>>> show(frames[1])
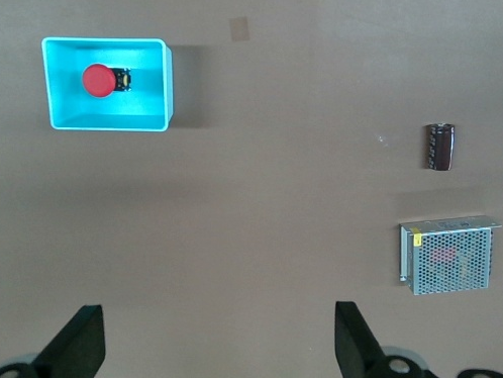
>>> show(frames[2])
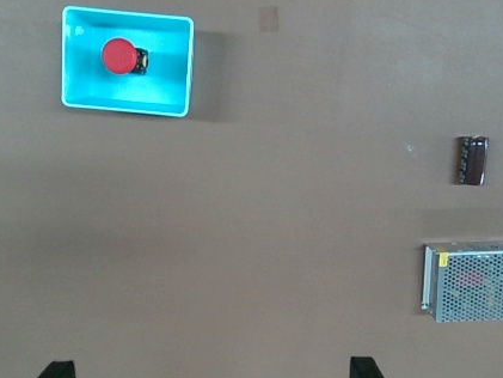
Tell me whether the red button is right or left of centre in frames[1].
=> Left.
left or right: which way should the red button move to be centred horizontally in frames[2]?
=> Right.
